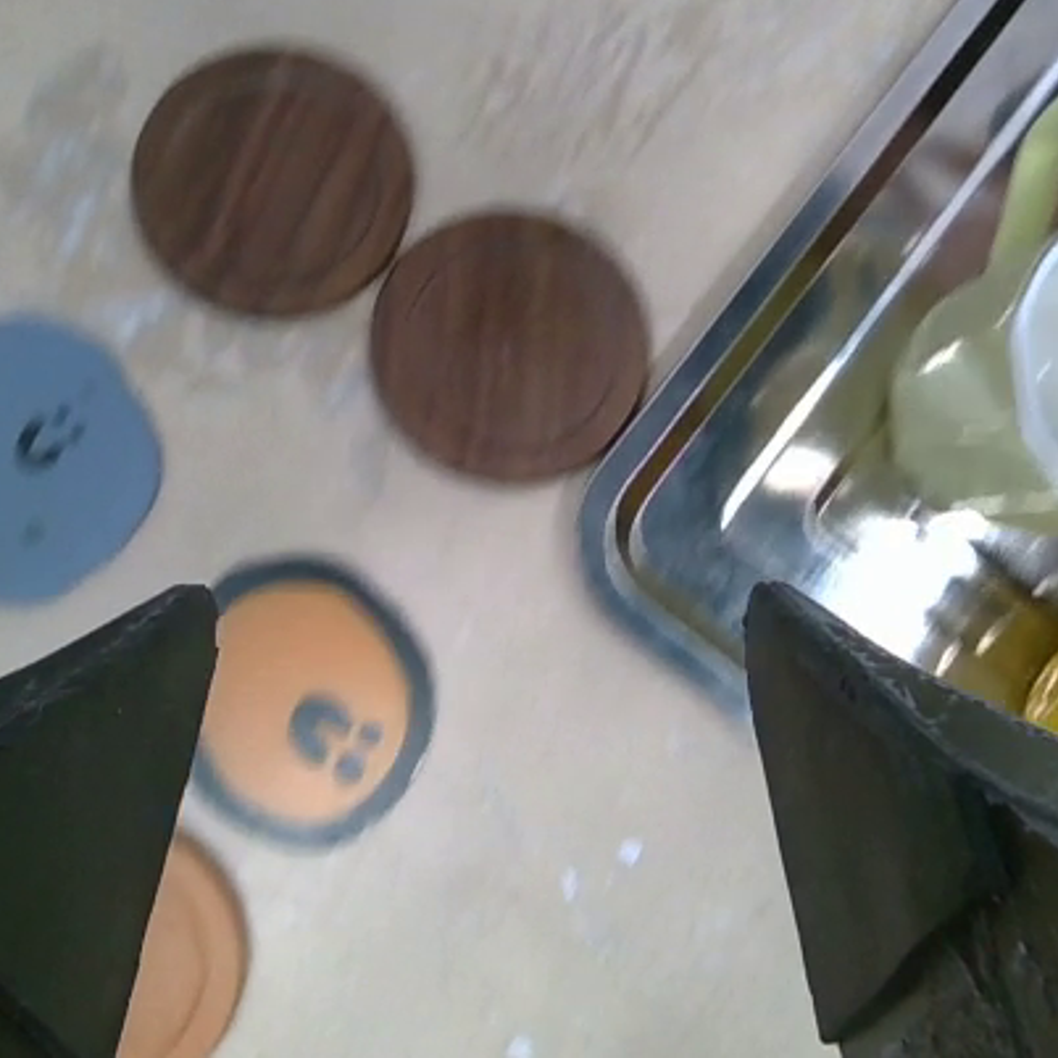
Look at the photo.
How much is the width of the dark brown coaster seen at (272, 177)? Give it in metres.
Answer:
About 0.090 metres
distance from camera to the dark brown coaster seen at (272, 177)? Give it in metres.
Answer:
About 0.329 metres
